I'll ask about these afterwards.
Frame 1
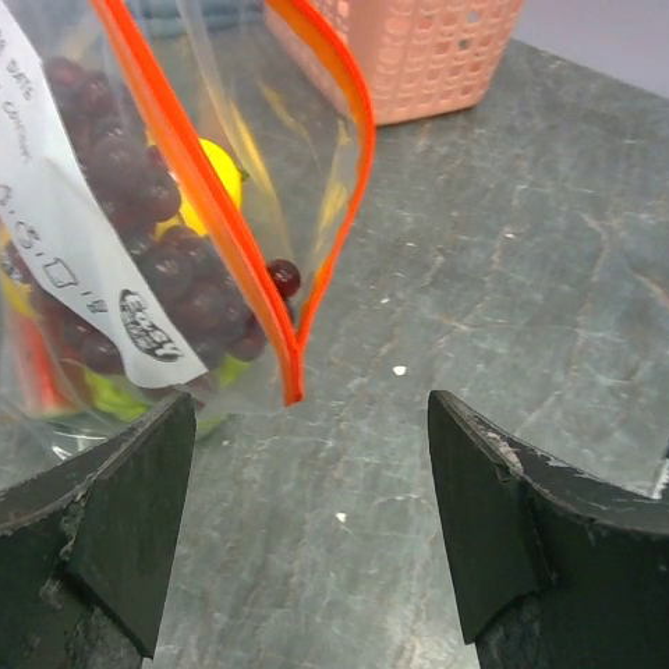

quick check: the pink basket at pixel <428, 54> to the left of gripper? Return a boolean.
False
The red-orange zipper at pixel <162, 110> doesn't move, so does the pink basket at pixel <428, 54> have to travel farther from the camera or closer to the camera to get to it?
closer
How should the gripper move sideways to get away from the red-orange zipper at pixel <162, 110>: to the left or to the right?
right
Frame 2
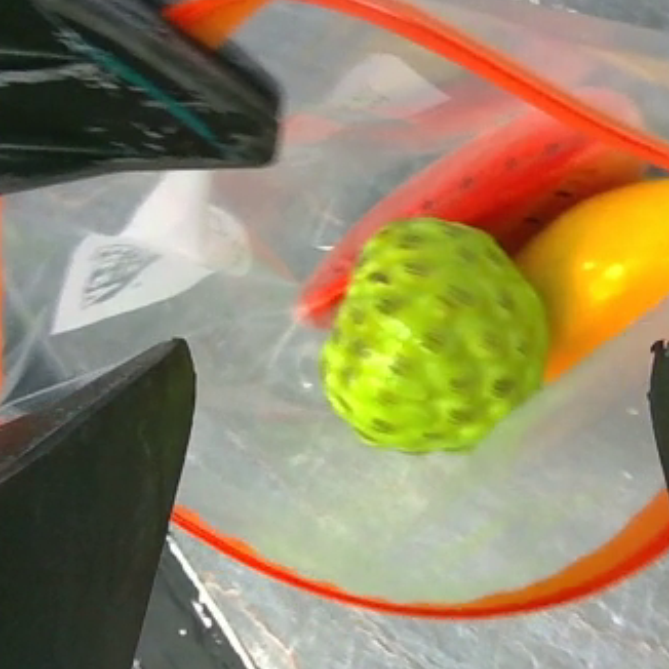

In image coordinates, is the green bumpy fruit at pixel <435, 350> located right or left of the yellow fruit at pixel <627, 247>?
left
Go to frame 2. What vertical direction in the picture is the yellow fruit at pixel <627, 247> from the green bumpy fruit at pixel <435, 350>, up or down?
up
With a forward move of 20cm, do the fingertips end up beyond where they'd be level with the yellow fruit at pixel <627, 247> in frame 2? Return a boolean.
True
